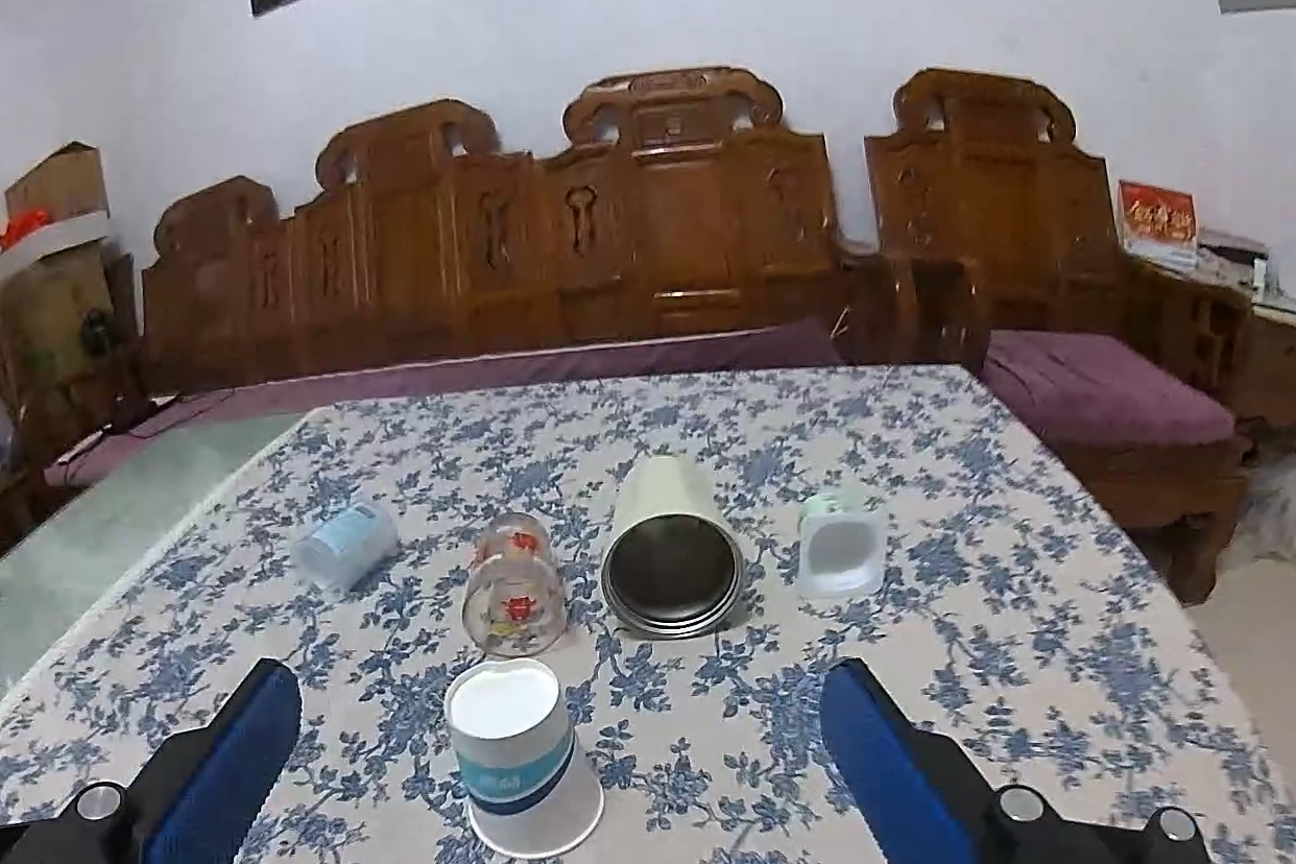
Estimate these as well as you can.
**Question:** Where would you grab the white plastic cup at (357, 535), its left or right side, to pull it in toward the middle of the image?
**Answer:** right

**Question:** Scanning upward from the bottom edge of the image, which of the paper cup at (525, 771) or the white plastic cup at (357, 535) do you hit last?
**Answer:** the white plastic cup

